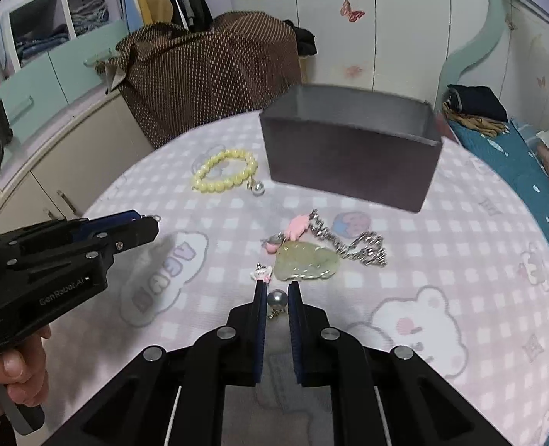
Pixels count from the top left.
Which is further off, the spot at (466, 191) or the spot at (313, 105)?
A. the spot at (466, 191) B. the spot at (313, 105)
B. the spot at (313, 105)
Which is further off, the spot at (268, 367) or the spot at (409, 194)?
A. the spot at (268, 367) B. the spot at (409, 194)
B. the spot at (409, 194)
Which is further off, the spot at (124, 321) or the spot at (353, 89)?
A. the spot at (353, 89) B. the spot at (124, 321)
A. the spot at (353, 89)
